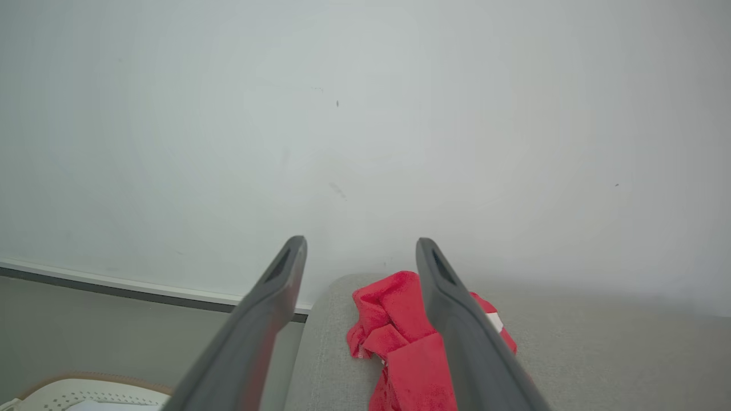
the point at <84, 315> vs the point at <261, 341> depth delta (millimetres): 633
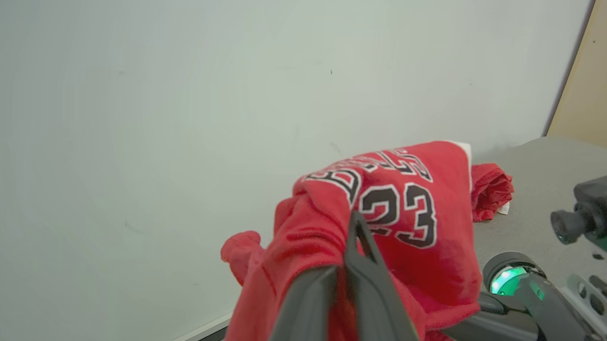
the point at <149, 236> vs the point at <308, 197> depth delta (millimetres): 438
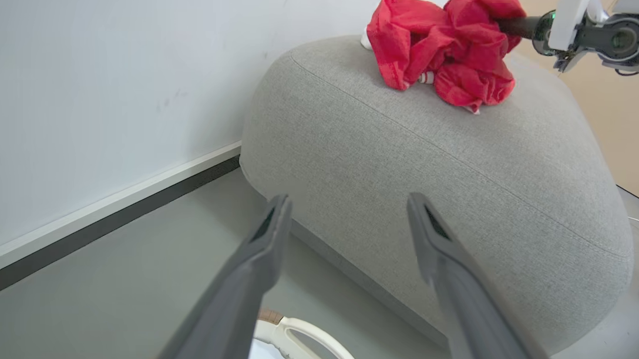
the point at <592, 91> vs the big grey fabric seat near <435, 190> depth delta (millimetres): 827
